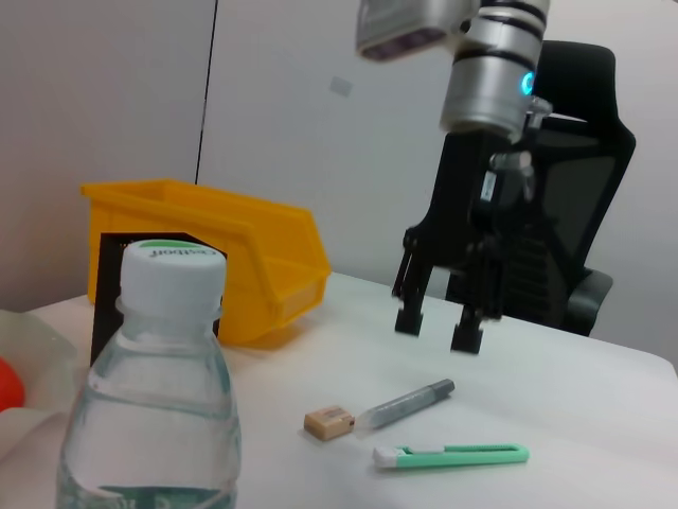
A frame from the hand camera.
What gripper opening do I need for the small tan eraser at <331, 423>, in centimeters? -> about 2.3 cm
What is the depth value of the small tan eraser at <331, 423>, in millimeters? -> about 459 mm
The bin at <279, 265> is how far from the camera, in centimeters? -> about 69.4 cm
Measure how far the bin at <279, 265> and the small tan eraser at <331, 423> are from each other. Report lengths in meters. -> about 0.265 m
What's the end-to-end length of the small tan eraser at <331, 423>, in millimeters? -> about 35 mm
